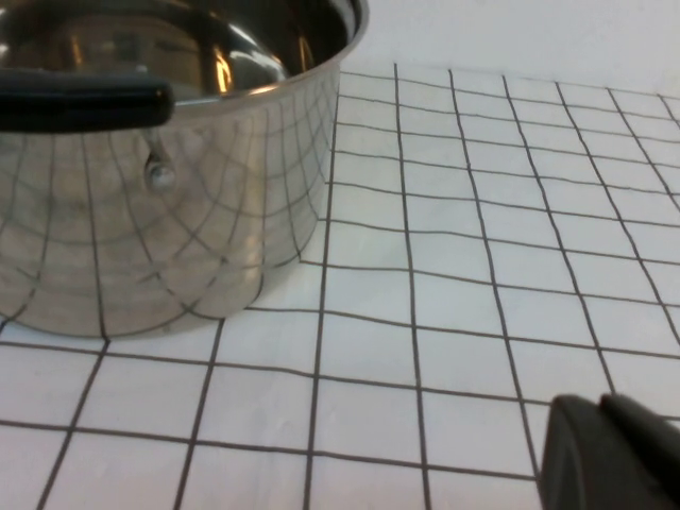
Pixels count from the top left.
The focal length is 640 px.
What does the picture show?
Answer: A shiny metal pot with a black handle sits on a white surface with a dark grid, and dark gripper fingertips show at the lower right.
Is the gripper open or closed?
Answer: The gripper looks closed, with its dark fingertips close together.
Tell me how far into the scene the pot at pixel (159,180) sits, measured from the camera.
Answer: Maybe 0.235 metres.
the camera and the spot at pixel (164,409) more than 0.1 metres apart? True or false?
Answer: True.
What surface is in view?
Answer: It is a white surface marked with a grid of dark lines.
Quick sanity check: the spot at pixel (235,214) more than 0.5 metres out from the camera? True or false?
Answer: False.
